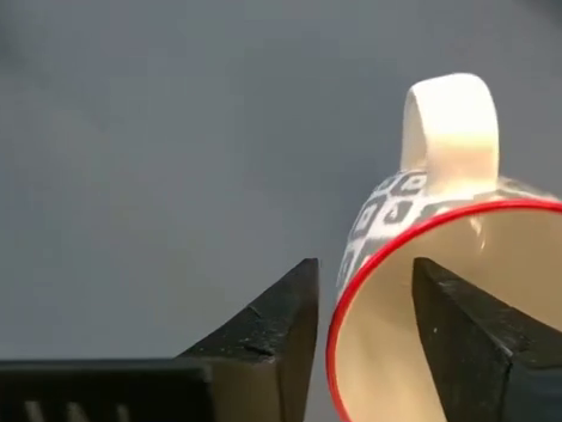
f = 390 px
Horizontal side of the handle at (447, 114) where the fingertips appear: left
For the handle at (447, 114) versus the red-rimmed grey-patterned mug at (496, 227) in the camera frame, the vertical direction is up.
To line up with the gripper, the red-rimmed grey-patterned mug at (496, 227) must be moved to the left in this image.
